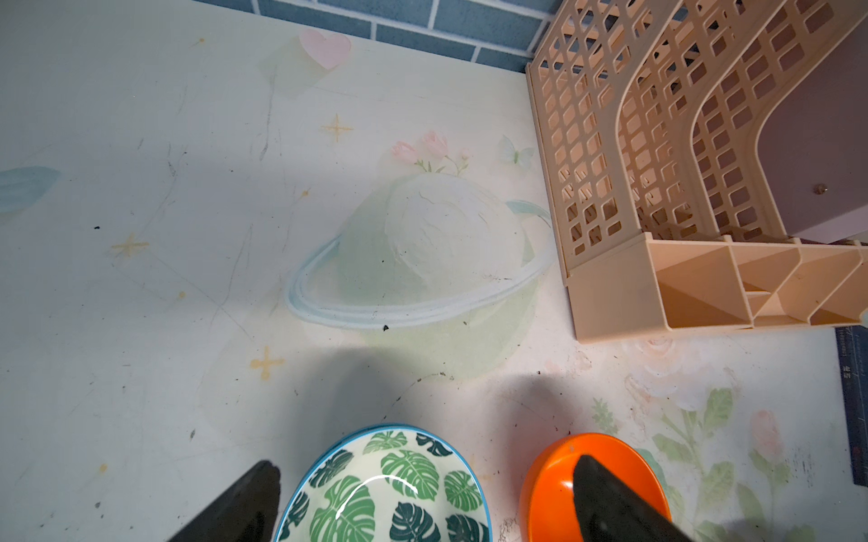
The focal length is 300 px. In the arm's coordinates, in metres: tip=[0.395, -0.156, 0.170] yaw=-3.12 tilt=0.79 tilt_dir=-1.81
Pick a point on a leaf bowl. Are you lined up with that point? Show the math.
Leaf bowl: pixel (384, 488)
Where the gripper would land, going straight down: (388, 422)
Gap right in the image: about 0.004 m
Gap up in the image: about -0.044 m
Image right, in the arm's axes = (cos(yaw), sin(yaw)) = (cos(-3.12), sin(-3.12)) = (-1.000, -0.022)
Image up, in the arm's axes = (-sin(yaw), cos(yaw)) = (0.022, -1.000)
Move = gap right * image right + gap up * image up = 0.004 * (-1.000, -0.022) + (-0.044) * (0.022, -1.000) = (-0.005, 0.044) m
New position = tip + move = (0.395, -0.156) + (-0.005, 0.044) = (0.390, -0.112) m
Length of the move = sqrt((-0.005)^2 + 0.044^2) = 0.044 m
Lined up (within 0.02 m)? 0.044 >= 0.02, so no
